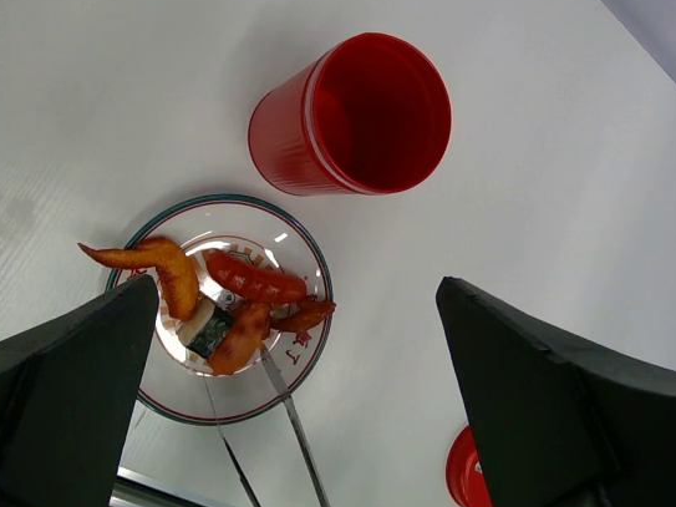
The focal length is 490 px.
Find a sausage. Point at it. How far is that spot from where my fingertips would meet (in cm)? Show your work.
Where the fingertips would meet: at (300, 288), depth ≈ 14.9 cm
Sausage: at (253, 283), depth ≈ 41.7 cm
Ahead = object depth - fingertip depth = 41.7 - 14.9 = 26.8 cm
Right of the fingertips ≈ -4.4 cm
Down from the fingertips ≈ 3.1 cm
Distance = sqrt(ahead^2 + right^2 + down^2) = sqrt(26.8^2 + (-4.4)^2 + 3.1^2) = 27.3 cm
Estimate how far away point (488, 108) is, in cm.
53.9
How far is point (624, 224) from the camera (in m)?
0.629
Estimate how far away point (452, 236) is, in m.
0.527
